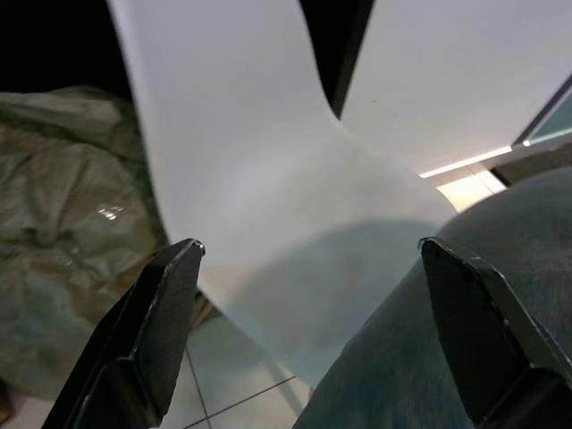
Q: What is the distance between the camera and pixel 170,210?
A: 17.1 in
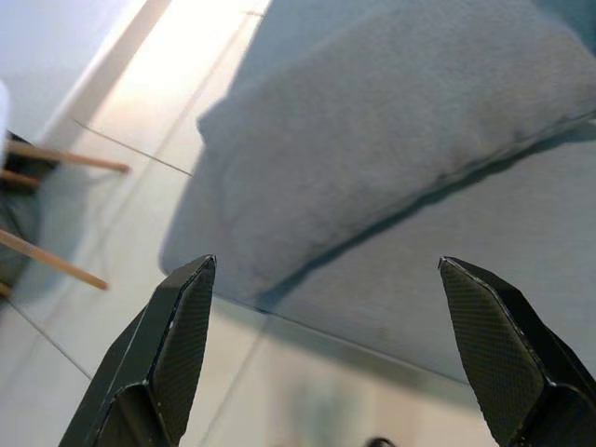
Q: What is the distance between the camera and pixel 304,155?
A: 13.8 in
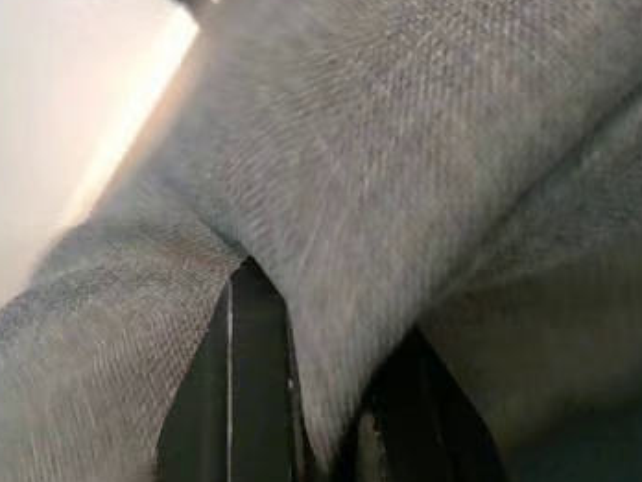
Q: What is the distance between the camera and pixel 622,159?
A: 3.2 in
